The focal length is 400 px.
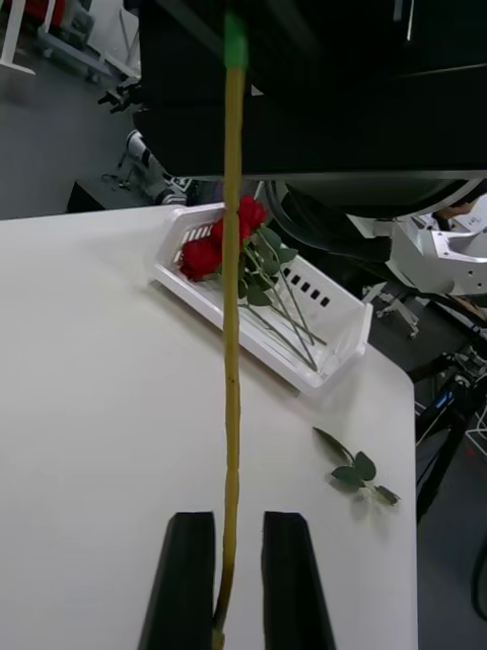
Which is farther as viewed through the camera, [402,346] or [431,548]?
[402,346]

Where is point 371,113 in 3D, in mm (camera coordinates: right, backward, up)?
(29, -87, 47)

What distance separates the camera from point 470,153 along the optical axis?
81 millimetres

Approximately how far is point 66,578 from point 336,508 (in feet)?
1.04

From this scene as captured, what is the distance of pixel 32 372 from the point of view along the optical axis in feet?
1.33

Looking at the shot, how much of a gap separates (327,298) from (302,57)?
2.489 ft

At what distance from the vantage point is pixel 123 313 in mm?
558

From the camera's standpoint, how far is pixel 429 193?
13.7cm

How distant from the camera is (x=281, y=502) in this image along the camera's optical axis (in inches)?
17.60

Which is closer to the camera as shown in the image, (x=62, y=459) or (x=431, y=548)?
(x=62, y=459)

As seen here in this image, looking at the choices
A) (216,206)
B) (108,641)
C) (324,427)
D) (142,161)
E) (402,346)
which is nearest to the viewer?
(108,641)

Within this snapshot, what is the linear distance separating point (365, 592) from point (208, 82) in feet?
1.59

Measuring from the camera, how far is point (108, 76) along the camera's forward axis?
4919 mm

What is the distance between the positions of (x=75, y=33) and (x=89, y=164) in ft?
10.75

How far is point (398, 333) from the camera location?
3.74 meters

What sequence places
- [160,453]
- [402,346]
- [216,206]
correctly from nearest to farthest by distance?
[160,453] → [216,206] → [402,346]

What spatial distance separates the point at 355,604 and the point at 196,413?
0.26 meters

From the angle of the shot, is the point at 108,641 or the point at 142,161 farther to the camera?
the point at 142,161

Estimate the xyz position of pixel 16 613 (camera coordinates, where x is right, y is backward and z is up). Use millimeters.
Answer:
(-147, -258, -189)

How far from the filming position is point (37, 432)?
35.9 cm

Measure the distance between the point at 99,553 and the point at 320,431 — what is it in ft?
1.17

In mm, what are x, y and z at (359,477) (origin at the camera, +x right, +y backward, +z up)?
(161, -538, -208)

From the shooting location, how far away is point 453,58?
0.257ft
